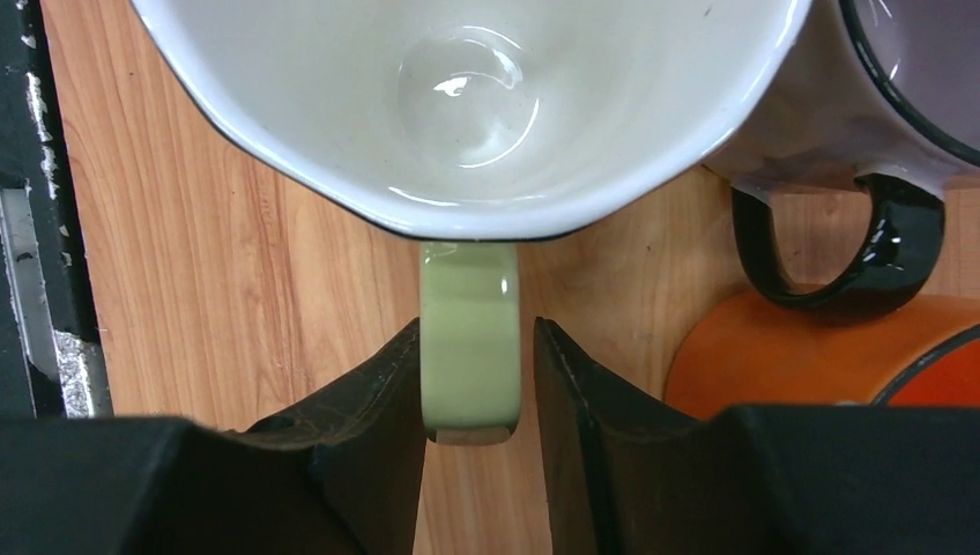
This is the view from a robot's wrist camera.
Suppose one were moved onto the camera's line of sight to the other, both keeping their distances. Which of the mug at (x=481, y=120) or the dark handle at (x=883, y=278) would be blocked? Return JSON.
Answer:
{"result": "the mug"}
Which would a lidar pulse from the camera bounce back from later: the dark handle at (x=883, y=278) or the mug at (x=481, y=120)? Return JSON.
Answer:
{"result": "the mug"}
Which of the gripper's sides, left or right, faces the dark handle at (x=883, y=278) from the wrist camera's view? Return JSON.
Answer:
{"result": "right"}
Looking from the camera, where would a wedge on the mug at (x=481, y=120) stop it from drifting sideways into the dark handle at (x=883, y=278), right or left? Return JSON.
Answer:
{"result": "right"}
